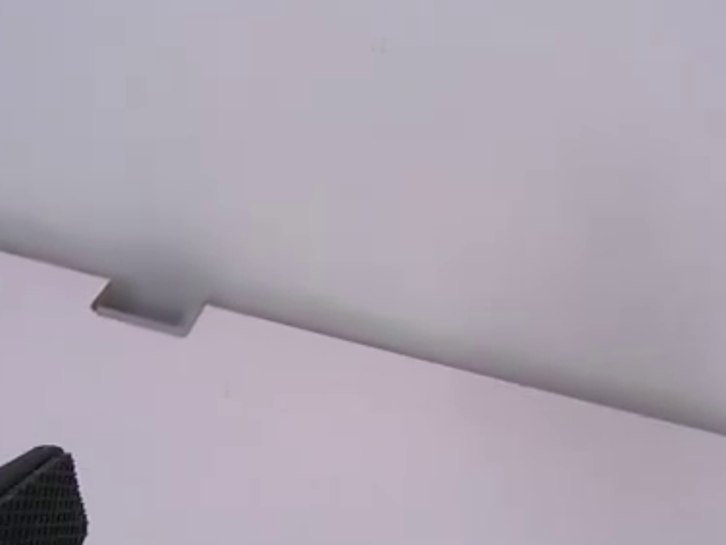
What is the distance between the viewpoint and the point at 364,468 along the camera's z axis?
432 millimetres

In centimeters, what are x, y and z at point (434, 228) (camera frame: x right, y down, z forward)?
(4.3, -2.7, 45.0)

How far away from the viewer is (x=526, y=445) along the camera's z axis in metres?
0.454

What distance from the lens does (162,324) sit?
54.6 cm

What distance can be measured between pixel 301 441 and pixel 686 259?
0.796 ft

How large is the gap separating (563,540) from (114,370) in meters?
0.273

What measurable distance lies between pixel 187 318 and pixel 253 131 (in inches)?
5.34

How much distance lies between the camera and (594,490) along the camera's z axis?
436mm

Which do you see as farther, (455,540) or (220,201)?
(220,201)

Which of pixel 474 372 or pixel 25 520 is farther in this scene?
pixel 474 372

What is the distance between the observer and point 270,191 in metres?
0.464

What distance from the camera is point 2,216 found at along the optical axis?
538mm

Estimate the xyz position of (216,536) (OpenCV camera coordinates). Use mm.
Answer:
(-72, 130, 395)

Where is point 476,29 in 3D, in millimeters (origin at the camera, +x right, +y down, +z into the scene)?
(56, -120, 363)

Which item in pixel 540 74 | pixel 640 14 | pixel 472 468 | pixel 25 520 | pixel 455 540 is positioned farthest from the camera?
pixel 472 468

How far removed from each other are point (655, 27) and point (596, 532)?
27.0cm

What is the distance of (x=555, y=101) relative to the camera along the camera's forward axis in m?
0.377

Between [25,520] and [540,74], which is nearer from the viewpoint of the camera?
[25,520]

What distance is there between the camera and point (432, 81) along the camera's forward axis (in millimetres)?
389

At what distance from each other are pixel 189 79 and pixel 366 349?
0.656ft

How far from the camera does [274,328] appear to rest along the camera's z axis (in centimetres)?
50.3

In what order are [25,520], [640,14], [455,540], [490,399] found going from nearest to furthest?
1. [25,520]
2. [640,14]
3. [455,540]
4. [490,399]

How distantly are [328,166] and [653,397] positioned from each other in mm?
263
